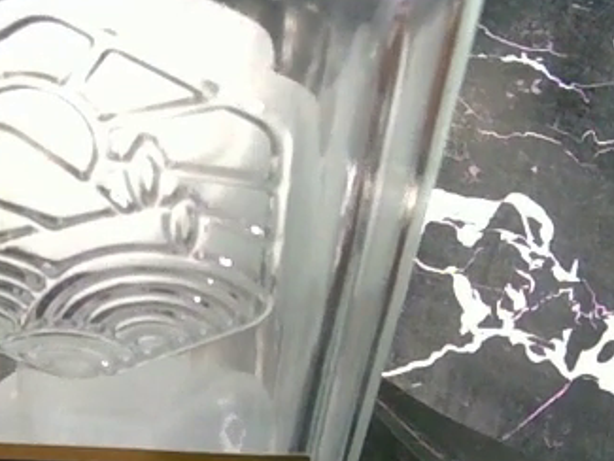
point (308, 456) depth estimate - 9 centimetres
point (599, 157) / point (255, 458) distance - 25 centimetres
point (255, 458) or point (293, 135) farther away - Point (255, 458)
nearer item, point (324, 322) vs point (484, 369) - Point (324, 322)
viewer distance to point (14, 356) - 7 centimetres
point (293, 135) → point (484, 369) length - 22 centimetres
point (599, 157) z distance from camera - 31 centimetres
